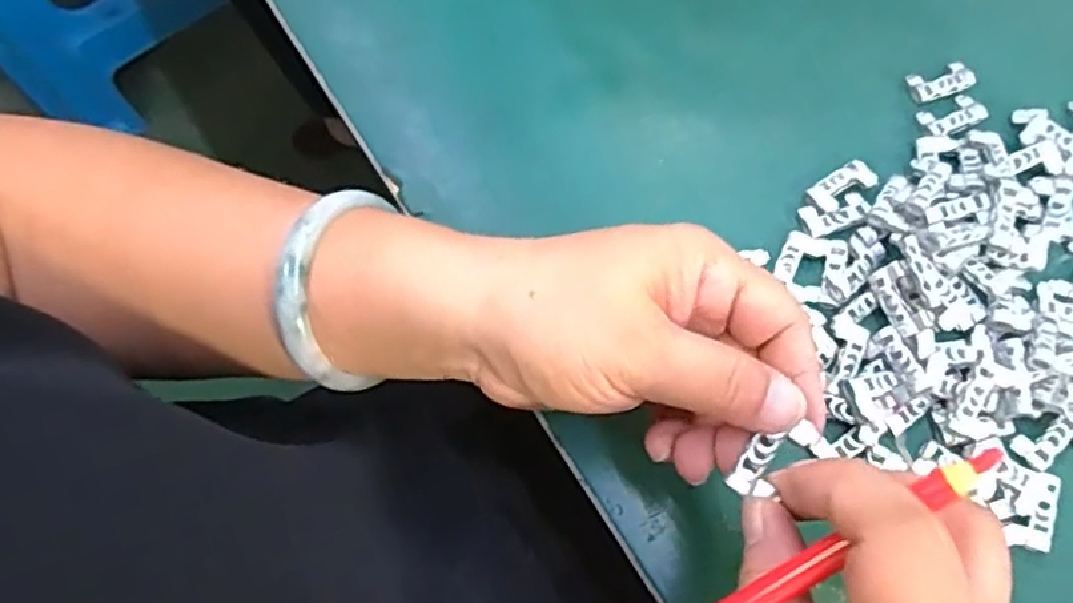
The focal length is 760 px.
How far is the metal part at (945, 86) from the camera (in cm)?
35.7
